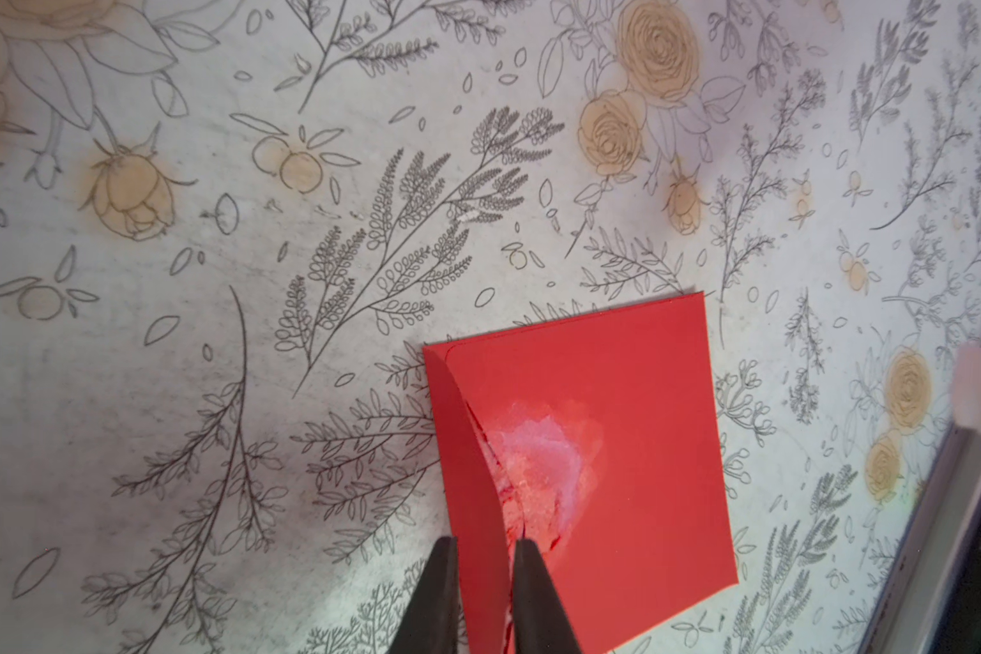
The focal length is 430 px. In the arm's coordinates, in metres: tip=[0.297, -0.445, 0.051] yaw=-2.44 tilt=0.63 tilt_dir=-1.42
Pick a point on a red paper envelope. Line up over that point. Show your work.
Red paper envelope: at (574, 412)
Spot straight below the gripper: (472, 519)
Error right in the image ≈ 0.038 m
Error up in the image ≈ 0.023 m
Image right, in the arm's axes = (cos(yaw), sin(yaw)) = (cos(-2.44), sin(-2.44)) = (-0.764, -0.645)
Image up, in the arm's axes = (-sin(yaw), cos(yaw)) = (0.645, -0.764)
Move = error right × image right + error up × image up = 0.038 × (-0.764, -0.645) + 0.023 × (0.645, -0.764) = (-0.014, -0.042) m
New position = tip + move = (0.297, -0.445) + (-0.014, -0.042) = (0.283, -0.487) m
Length of the move = √((-0.014)² + (-0.042)²) = 0.044 m
Lined up to begin with (within 0.02 m)? 0.044 ≥ 0.02, so no
